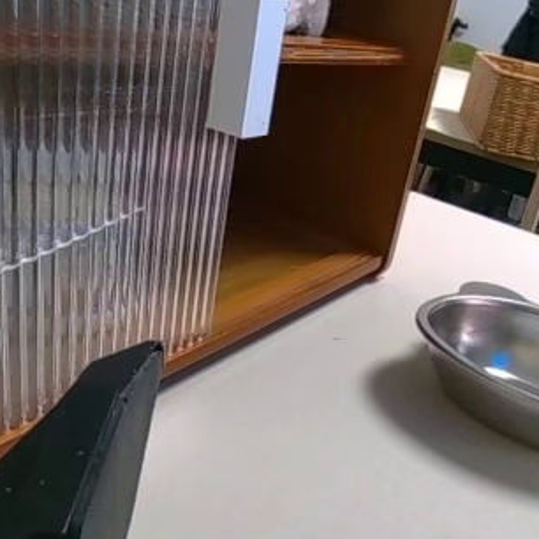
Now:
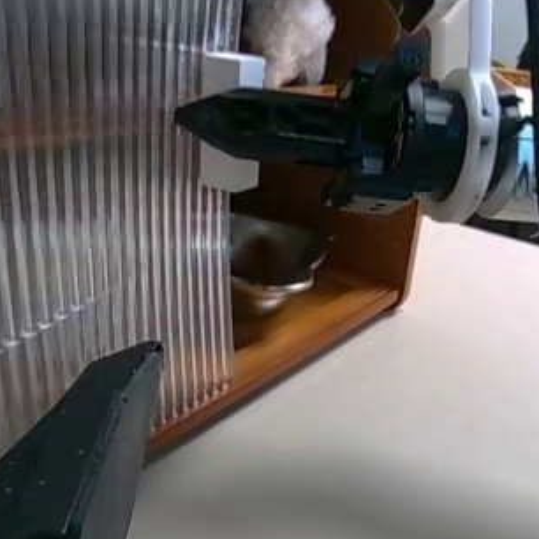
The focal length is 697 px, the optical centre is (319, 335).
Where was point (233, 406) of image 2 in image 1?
[211, 357]
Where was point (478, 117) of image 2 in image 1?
moved
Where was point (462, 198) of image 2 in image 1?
moved
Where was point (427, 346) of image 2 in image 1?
[408, 314]
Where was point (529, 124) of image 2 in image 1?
moved
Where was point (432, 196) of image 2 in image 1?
moved
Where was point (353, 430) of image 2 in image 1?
[334, 390]
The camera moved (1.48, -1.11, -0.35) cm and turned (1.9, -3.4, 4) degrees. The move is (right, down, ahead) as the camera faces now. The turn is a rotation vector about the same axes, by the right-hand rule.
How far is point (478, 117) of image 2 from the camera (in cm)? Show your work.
In image 1: it moved, so can't triangulate
Depth ≈ 28.0 cm
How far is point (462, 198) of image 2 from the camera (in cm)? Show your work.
In image 1: it moved, so can't triangulate
Depth ≈ 29.2 cm
